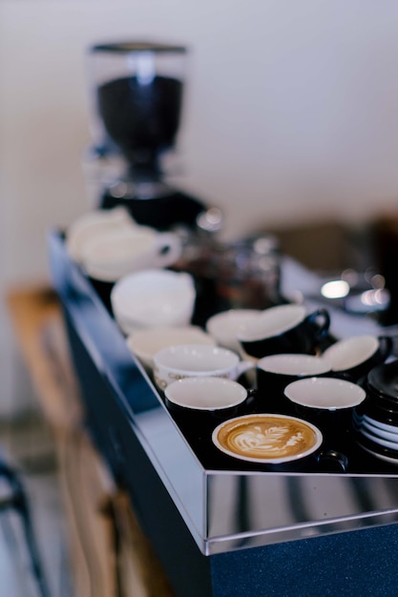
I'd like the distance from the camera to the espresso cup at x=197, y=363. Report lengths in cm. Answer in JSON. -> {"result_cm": 117.0}
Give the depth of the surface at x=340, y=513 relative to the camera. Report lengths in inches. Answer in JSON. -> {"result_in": 38.8}
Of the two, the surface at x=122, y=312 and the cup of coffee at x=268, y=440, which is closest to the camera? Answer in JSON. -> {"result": "cup of coffee at x=268, y=440"}
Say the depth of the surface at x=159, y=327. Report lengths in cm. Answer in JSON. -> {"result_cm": 129.2}
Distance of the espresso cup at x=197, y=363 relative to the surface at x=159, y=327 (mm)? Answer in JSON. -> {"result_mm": 135}
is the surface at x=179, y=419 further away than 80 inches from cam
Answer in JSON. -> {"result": false}
